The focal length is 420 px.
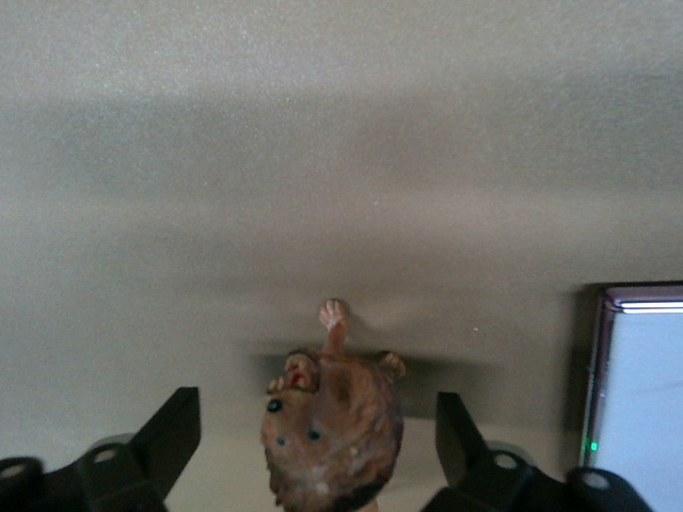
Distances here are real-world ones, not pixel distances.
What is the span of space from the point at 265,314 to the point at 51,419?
137 mm

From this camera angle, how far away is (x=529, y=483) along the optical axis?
0.100 meters

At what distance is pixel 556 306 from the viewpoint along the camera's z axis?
0.130 meters

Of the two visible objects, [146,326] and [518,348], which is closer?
[518,348]

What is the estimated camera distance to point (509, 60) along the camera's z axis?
108mm

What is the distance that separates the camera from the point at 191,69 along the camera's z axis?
0.125 meters

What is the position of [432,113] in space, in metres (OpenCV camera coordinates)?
(0.025, -0.041, 0.116)

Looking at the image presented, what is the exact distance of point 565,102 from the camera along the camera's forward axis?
0.357 feet

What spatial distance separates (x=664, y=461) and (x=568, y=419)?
0.027m

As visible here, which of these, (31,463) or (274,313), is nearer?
(31,463)

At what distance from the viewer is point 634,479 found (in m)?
0.128

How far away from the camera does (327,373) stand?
0.114m

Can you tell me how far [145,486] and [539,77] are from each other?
0.136 metres

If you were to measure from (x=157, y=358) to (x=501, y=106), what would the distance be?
6.25 inches

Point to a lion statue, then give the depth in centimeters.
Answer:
[333,432], 10.7 centimeters

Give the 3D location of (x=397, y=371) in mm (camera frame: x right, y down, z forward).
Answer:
(19, 39, 146)

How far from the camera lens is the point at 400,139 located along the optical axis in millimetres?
121

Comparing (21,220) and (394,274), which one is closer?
(394,274)
